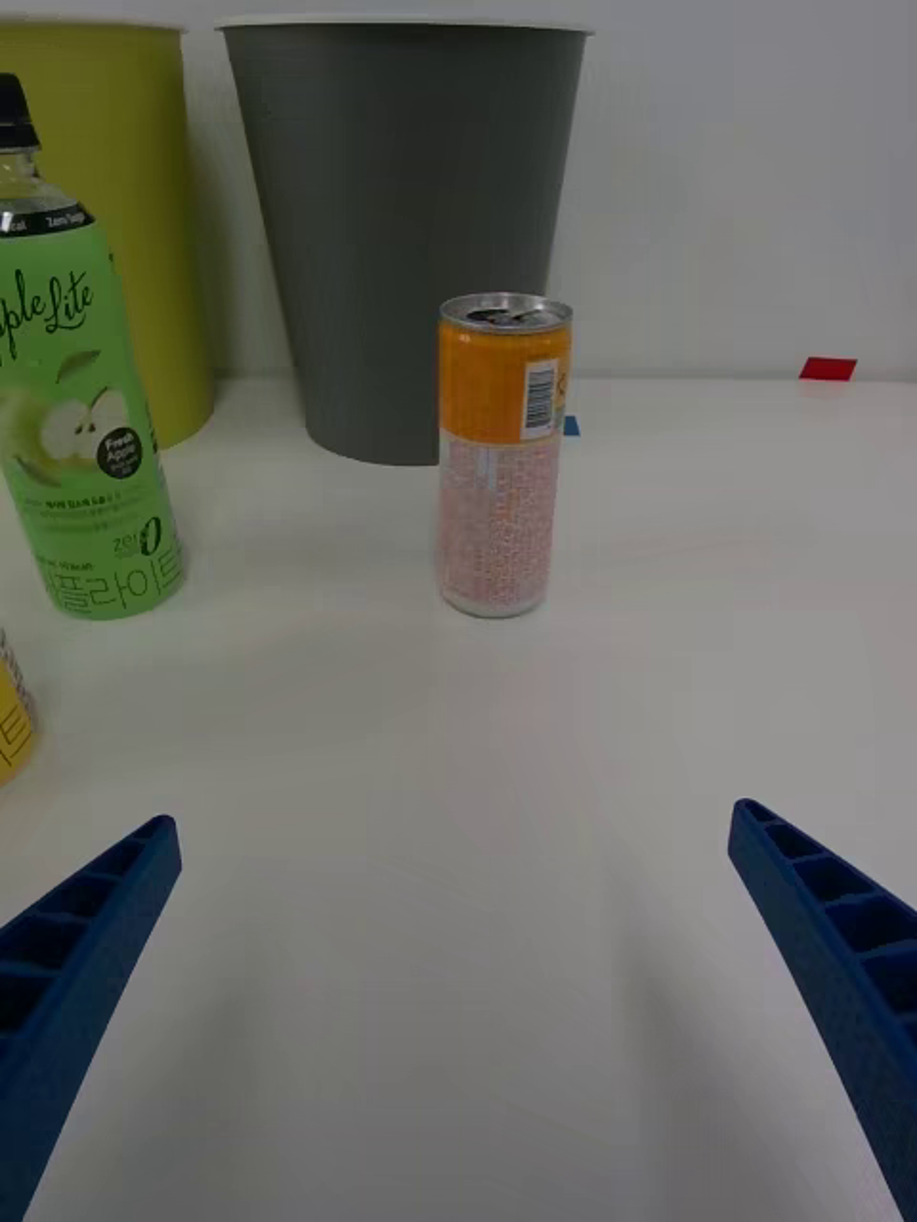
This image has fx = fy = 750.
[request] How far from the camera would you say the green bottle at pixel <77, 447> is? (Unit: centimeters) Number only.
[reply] 29.5
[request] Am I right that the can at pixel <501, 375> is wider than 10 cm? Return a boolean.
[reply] false
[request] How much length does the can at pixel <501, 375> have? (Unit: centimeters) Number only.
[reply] 13.8
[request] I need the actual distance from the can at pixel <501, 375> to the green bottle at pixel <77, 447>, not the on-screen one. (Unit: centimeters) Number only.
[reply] 16.9
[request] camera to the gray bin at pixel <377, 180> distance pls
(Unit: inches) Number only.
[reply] 14.8
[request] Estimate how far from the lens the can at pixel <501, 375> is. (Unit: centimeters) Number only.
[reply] 27.8
